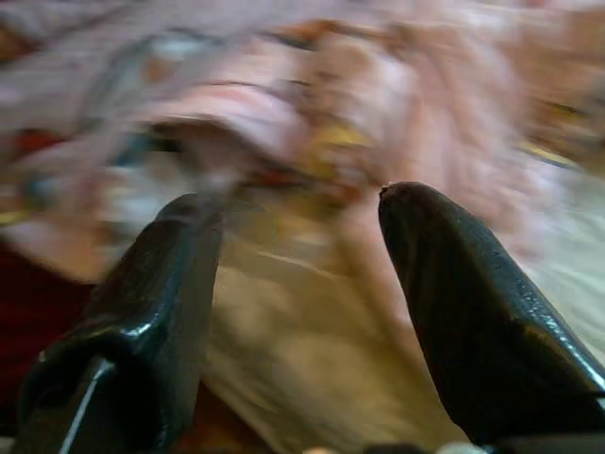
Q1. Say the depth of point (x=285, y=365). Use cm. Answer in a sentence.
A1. It's roughly 24.9 centimeters from the lens.

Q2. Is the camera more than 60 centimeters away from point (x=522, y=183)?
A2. no

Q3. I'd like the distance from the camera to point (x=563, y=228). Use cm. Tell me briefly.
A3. Around 24.4 centimeters.

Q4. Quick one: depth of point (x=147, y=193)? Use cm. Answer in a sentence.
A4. It's roughly 25.1 centimeters from the lens.

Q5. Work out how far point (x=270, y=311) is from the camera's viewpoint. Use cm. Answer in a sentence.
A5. The depth is 26.1 centimeters.

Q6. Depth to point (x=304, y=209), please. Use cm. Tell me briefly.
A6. Depth: 28.6 centimeters.

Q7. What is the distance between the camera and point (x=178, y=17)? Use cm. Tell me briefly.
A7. Somewhere near 39.8 centimeters.

